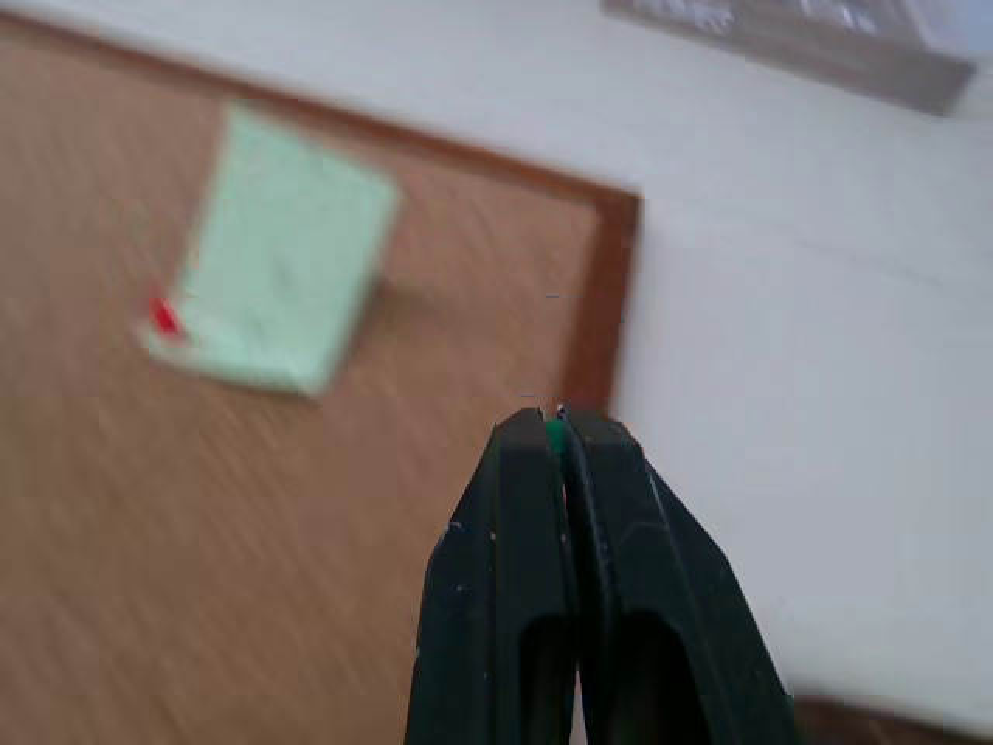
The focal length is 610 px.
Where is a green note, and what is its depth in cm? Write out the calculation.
Location: (267, 295)
Edge pixels: (227, 379), (322, 148)
Size in the image = √((322 - 227)² + (379 - 148)²) = 250 px
Real size ≈ 6.9 cm
Distance = focal length × real size / size in the image = 610 × 6.9 / 250 = 16.8 cm
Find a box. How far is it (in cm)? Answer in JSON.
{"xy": [860, 45], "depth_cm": 40.3}
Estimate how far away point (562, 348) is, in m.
0.20
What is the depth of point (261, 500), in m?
0.15
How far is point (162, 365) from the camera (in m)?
0.17
